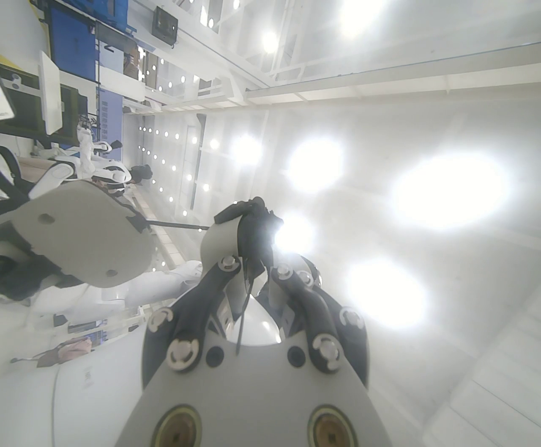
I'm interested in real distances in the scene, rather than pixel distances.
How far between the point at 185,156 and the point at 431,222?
7.615 m

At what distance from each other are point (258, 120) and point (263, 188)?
1.920 metres

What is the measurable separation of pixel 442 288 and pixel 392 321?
1.173m

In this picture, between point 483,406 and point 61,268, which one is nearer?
point 61,268

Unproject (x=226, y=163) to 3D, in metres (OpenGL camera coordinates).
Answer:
(-1.104, 1.897, -6.143)

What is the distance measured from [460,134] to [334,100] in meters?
2.445

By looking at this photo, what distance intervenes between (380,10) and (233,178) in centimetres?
466.6

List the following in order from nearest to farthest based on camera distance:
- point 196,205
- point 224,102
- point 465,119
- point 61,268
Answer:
point 61,268
point 465,119
point 224,102
point 196,205

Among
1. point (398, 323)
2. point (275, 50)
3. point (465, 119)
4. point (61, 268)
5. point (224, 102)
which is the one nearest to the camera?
point (61, 268)

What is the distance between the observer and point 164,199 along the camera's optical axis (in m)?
8.014

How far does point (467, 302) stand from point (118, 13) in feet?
29.372

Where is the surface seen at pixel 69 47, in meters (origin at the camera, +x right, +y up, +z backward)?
(-4.015, 3.671, -3.974)

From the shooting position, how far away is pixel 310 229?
15.581 ft

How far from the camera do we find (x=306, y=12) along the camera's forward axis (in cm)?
409.1

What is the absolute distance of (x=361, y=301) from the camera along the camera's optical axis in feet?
14.143

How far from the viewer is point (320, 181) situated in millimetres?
4538

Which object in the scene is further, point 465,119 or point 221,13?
point 221,13

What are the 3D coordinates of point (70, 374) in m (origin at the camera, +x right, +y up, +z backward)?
(-0.327, -0.263, -0.325)

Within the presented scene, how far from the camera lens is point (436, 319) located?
378.1 centimetres

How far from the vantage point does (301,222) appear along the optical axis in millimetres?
4862

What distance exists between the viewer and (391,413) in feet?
13.615

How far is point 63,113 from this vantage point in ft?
5.877
